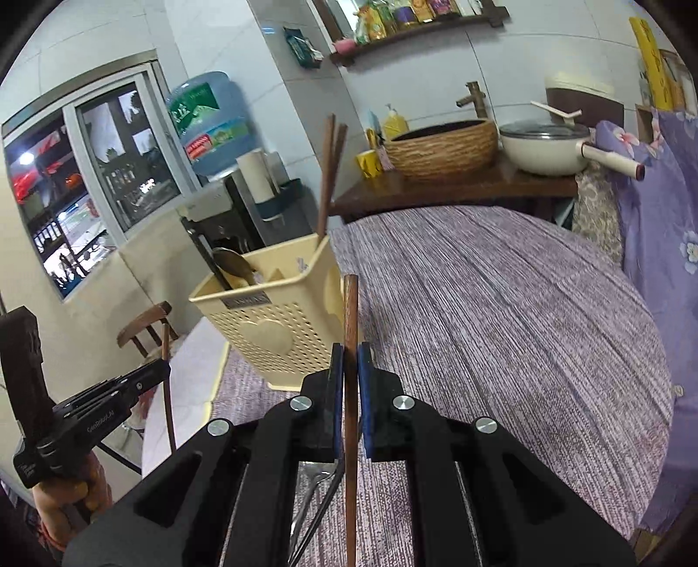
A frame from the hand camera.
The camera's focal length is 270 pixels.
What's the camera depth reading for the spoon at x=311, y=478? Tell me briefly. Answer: About 19.7 centimetres.
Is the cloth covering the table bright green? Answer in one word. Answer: No
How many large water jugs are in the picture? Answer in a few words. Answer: One water jug
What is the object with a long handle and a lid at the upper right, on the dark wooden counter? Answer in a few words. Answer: A white pan
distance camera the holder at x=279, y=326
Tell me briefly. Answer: Looks like 21.9 centimetres.
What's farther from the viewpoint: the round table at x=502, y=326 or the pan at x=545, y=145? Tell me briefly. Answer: The pan, I'd say.
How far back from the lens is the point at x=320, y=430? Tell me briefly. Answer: 7.2 centimetres.
